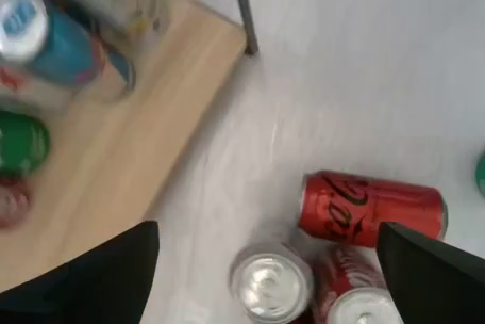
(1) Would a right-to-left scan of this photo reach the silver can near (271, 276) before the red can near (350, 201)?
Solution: No.
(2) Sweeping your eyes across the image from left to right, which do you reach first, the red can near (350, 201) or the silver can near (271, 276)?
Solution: The silver can.
